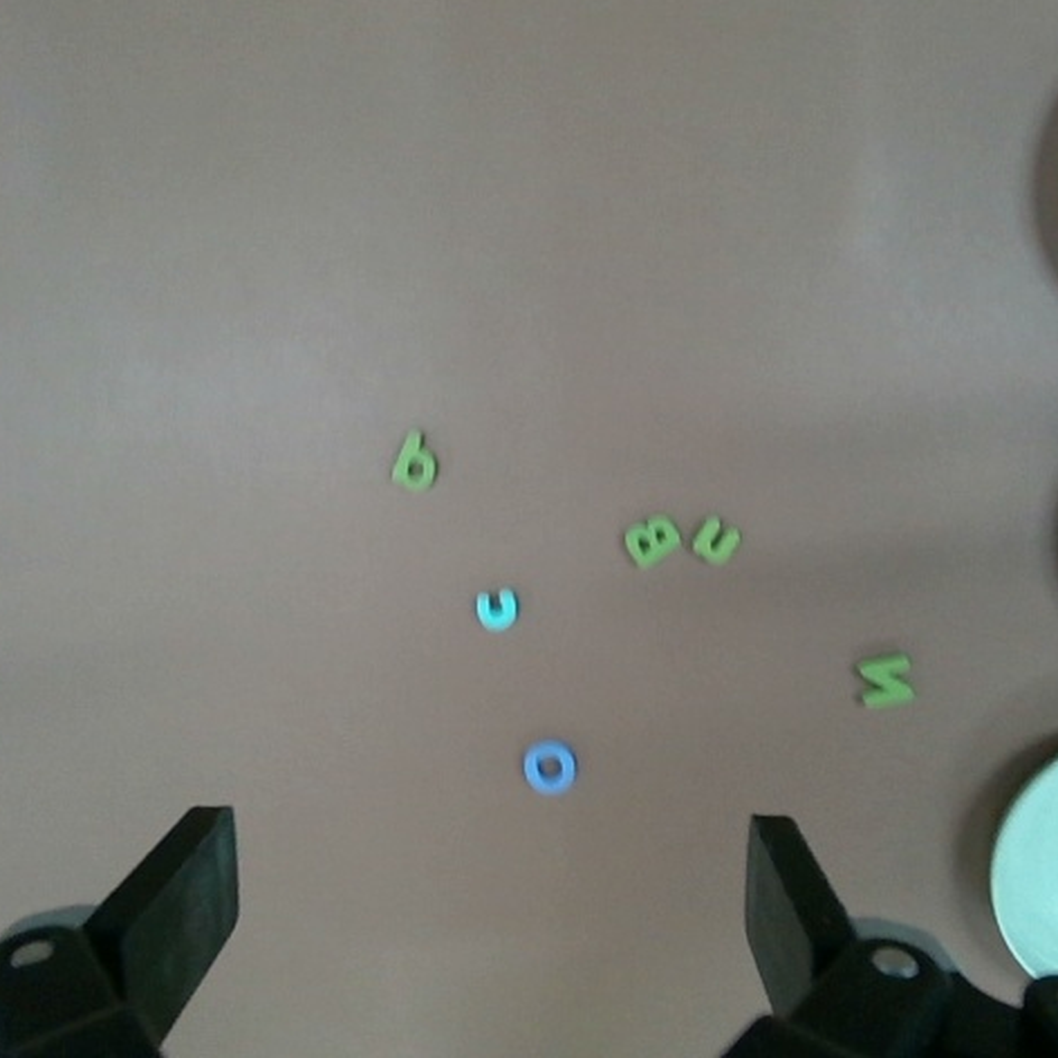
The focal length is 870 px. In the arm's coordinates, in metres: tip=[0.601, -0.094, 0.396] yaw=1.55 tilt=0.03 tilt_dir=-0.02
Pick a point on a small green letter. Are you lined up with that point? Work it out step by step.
Small green letter: pixel (413, 474)
Spot straight below the gripper: (531, 553)
Error right in the image ≈ -0.074 m
Error up in the image ≈ 0.052 m
Image right, in the arm's axes = (cos(yaw), sin(yaw)) = (cos(1.55), sin(1.55)) = (0.021, 1.000)
Image up, in the arm's axes = (-sin(yaw), cos(yaw)) = (-1.000, 0.021)
Move = error right × image right + error up × image up = -0.074 × (0.021, 1.000) + 0.052 × (-1.000, 0.021) = (-0.054, -0.073) m
New position = tip + move = (0.601, -0.094) + (-0.054, -0.073) = (0.547, -0.167) m
Length of the move = √((-0.054)² + (-0.073)²) = 0.091 m
Lined up (within 0.02 m)? 0.091 ≥ 0.02, so no
